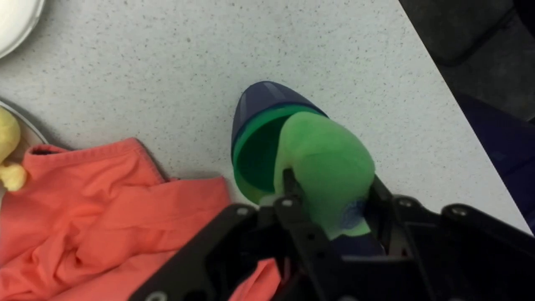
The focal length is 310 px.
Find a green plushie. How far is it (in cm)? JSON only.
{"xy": [326, 156], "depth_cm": 15.1}
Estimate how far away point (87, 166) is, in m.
0.25
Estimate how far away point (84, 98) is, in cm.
25.0
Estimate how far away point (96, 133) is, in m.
0.27
